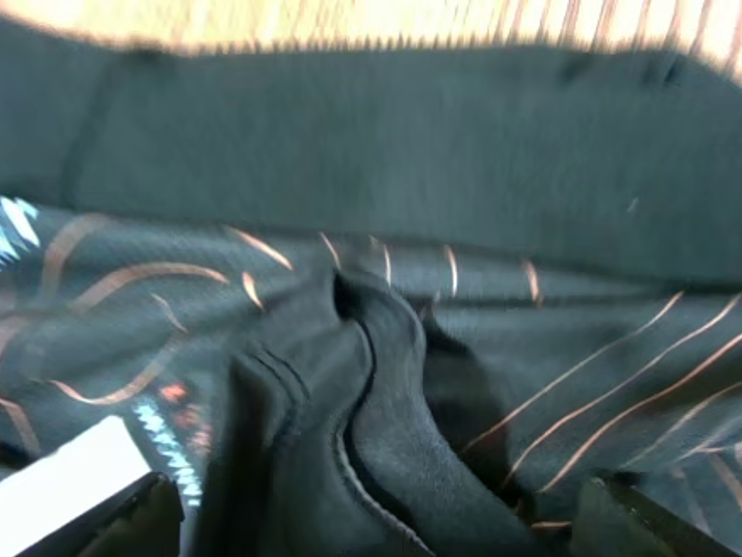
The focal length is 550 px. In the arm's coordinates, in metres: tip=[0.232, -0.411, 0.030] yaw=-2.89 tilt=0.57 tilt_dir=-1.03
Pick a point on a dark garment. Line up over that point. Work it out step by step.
Dark garment: at (399, 381)
Spot straight below the gripper: (380, 499)
Offset right in the image ≈ 0.004 m
Offset up in the image ≈ 0.022 m
Image right, in the arm's axes = (cos(yaw), sin(yaw)) = (cos(-2.89), sin(-2.89)) = (-0.969, -0.249)
Image up, in the arm's axes = (-sin(yaw), cos(yaw)) = (0.249, -0.969)
Move = offset right * image right + offset up * image up = 0.004 * (-0.969, -0.249) + 0.022 * (0.249, -0.969) = (0.002, -0.022) m
New position = tip + move = (0.232, -0.411) + (0.002, -0.022) = (0.234, -0.433) m
Distance to move = sqrt(0.002^2 + (-0.022)^2) = 0.022 m
Already lined up (within 0.02 m)? 0.022 >= 0.02, so no
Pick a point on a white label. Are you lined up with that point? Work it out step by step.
White label: at (70, 481)
Spot straight below the gripper: (380, 499)
Offset right in the image ≈ -0.063 m
Offset up in the image ≈ 0.001 m
Image right, in the arm's axes = (cos(yaw), sin(yaw)) = (cos(-2.89), sin(-2.89)) = (-0.969, -0.249)
Image up, in the arm's axes = (-sin(yaw), cos(yaw)) = (0.249, -0.969)
Move = offset right * image right + offset up * image up = -0.063 * (-0.969, -0.249) + 0.001 * (0.249, -0.969) = (0.061, 0.015) m
New position = tip + move = (0.232, -0.411) + (0.061, 0.015) = (0.293, -0.396) m
Distance to move = sqrt(0.061^2 + 0.015^2) = 0.063 m
Lined up (within 0.02 m)? 0.063 >= 0.02, so no
